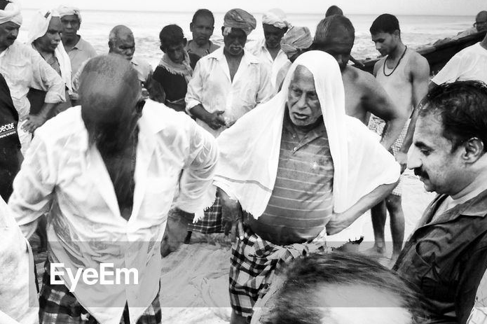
Operator: Determine the additional camera distance of the white head wrap near (265, 143) over point (469, 90). Give it in metres. Just the number.
Robot: 0.77
Operator: Determine the additional camera distance of point (395, 75) over point (350, 322). Give it in metres. Just the number.
Robot: 3.32
Operator: Along the viewing direction, how far away is the man in white shirt standing near (113, 237)? Give it in metres. Just the number.
Robot: 2.95
Operator: Measure the man in white shirt standing near (113, 237) to the white head wrap near (265, 143), straight line. Give it in metres. Just the number.
Robot: 0.82
